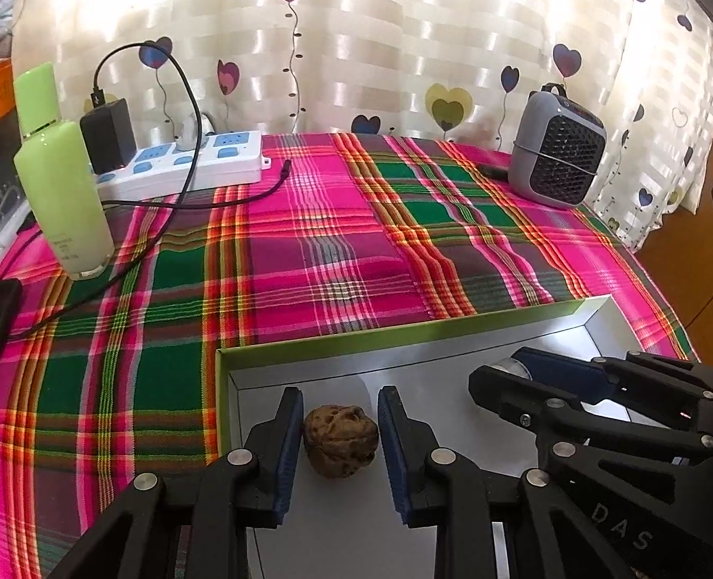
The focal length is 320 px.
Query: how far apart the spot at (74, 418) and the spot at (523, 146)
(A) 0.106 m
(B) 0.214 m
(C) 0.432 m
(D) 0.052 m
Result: C
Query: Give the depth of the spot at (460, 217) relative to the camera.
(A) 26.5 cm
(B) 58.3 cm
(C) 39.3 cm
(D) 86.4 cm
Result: A
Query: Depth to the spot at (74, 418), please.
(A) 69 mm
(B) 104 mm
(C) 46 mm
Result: B
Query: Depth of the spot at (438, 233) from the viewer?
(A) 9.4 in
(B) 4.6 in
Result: A
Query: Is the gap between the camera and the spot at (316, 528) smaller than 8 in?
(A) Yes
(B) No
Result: A
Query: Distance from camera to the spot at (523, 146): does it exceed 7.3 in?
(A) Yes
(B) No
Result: A
